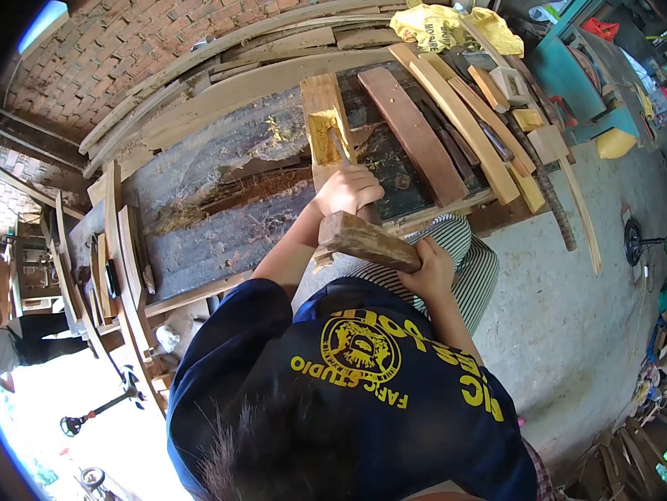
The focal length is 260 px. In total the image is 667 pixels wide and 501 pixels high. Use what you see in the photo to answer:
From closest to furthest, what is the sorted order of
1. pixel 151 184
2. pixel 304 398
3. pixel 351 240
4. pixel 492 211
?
pixel 304 398
pixel 351 240
pixel 151 184
pixel 492 211

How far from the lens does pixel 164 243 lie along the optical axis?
0.552 meters

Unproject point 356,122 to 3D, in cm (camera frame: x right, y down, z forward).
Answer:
(4.9, -29.1, 53.0)

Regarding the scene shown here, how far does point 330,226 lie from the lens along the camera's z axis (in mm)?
322

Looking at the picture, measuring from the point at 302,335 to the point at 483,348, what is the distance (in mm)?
1303

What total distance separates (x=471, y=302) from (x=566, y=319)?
1.308m

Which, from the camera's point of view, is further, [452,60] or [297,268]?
[452,60]

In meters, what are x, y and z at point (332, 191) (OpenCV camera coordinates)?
(-0.002, -0.095, 0.410)

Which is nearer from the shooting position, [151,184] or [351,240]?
[351,240]

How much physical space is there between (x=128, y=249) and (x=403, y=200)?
0.704m

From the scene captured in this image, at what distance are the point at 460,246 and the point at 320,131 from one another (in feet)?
1.487

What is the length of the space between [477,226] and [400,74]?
2.015 ft

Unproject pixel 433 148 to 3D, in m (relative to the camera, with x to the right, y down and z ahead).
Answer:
(0.199, -0.208, 0.462)

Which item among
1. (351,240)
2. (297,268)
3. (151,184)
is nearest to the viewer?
(351,240)

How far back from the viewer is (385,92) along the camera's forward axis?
47.7cm

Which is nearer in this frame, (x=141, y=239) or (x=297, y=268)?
(x=297, y=268)

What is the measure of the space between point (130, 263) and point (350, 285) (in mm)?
581

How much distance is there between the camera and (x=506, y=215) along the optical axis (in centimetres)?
66.5

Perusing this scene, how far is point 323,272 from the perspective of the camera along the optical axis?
1203 mm

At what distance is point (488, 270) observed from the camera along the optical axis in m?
0.629

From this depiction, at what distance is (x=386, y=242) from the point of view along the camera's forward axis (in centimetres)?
35.2

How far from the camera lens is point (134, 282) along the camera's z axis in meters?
0.518

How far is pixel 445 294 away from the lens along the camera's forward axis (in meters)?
0.397
